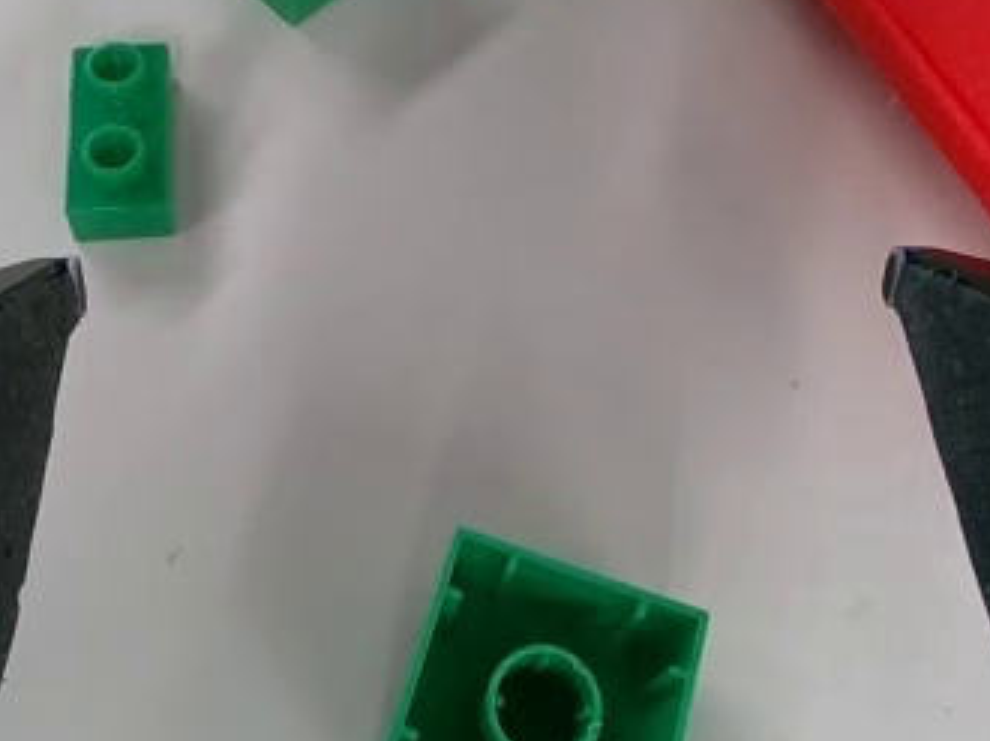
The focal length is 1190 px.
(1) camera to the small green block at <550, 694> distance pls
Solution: Approx. 146 mm
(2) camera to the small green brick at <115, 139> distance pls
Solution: Approx. 179 mm
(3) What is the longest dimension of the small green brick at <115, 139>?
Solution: Approx. 32 mm
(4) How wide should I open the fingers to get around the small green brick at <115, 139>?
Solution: Approx. 15 mm
